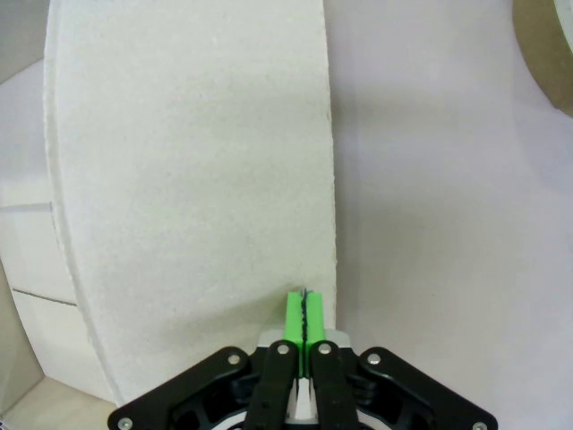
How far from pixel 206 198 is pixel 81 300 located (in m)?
0.067

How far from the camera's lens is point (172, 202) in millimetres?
118

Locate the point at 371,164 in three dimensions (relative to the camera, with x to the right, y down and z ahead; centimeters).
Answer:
(4.7, -3.3, 17.4)

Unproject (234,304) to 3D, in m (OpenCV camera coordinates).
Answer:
(-0.024, 0.036, 0.138)

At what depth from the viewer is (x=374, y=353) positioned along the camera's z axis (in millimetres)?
95

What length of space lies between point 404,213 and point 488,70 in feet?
0.341

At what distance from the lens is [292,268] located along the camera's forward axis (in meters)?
0.145

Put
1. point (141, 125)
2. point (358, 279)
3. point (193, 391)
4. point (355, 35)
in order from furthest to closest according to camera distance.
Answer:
point (358, 279) → point (355, 35) → point (141, 125) → point (193, 391)

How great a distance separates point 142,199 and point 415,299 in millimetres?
168

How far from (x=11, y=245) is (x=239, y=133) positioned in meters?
0.294

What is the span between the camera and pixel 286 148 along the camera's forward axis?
0.133 metres

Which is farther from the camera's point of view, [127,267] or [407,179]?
[407,179]

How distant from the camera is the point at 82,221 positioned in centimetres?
10.2

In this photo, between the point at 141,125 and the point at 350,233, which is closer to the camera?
the point at 141,125

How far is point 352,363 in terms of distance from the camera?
95 mm

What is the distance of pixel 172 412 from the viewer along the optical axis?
0.073 meters

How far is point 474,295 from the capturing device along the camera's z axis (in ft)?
0.600

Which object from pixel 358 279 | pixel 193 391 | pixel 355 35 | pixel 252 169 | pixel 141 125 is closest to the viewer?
pixel 193 391

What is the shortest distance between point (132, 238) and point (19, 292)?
0.279 metres

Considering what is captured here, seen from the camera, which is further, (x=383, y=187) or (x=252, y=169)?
(x=383, y=187)

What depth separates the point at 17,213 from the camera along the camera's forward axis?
22.6cm

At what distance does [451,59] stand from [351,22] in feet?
0.202

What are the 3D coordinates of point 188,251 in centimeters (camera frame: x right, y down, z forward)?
(-4.0, 1.2, 12.5)
